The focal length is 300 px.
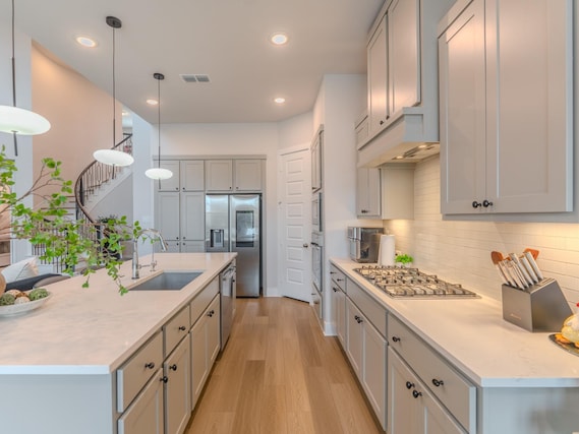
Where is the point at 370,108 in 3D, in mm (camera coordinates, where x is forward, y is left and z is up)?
(2624, -706, 952)

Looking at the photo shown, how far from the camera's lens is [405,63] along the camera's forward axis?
6.39 feet

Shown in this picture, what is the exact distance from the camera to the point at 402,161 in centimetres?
262

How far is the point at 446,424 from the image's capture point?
1132mm

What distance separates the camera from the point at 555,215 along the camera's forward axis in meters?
1.06

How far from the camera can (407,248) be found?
115 inches

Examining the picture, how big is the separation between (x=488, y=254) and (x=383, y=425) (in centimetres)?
120

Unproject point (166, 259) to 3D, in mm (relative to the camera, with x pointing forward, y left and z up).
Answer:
(3321, 1410, -487)

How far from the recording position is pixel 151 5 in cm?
234

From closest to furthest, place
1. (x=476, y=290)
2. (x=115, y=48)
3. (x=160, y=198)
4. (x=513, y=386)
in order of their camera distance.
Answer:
(x=513, y=386), (x=476, y=290), (x=115, y=48), (x=160, y=198)

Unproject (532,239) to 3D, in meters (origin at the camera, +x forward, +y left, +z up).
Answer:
(1.55, -1.22, -0.11)

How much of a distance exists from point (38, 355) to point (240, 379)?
1.86 meters

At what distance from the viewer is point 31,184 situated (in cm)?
495

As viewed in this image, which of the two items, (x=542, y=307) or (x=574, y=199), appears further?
(x=542, y=307)

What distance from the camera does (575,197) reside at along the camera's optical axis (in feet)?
3.22

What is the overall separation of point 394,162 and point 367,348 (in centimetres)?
158

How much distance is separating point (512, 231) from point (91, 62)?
161 inches

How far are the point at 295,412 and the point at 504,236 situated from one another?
1.80 meters

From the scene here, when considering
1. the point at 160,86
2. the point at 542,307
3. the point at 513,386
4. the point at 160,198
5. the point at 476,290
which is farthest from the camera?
the point at 160,198

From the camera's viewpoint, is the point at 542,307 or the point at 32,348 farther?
the point at 542,307

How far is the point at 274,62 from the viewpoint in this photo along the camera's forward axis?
3259 mm

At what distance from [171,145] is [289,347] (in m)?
4.07

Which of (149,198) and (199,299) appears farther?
(149,198)
